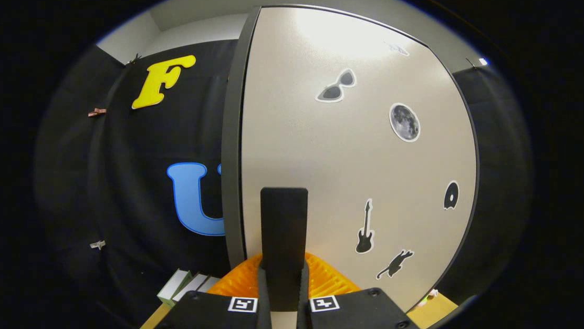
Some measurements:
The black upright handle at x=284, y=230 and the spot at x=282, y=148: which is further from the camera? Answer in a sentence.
As for the black upright handle at x=284, y=230 and the spot at x=282, y=148, the farther away is the spot at x=282, y=148.
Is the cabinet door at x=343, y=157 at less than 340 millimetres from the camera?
yes
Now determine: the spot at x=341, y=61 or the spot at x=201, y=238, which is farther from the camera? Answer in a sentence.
Given the spot at x=341, y=61 and the spot at x=201, y=238, the farther one from the lens is the spot at x=201, y=238.
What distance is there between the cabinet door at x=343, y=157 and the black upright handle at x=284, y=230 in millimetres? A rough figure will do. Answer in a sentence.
The distance separating the cabinet door at x=343, y=157 and the black upright handle at x=284, y=230 is roughly 84 millimetres.
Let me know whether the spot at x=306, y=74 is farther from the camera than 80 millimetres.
yes
